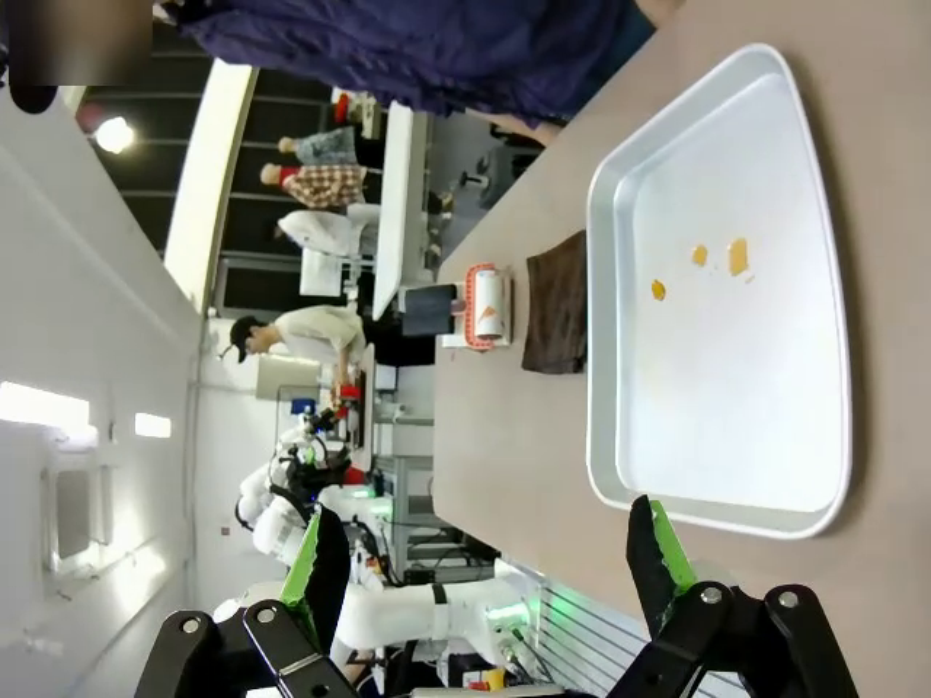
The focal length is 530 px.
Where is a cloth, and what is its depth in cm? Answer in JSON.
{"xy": [557, 326], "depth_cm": 65.5}
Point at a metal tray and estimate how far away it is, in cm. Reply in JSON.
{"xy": [719, 367], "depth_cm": 38.9}
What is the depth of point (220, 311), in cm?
619.2
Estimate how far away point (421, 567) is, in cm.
249.2
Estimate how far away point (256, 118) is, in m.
6.135
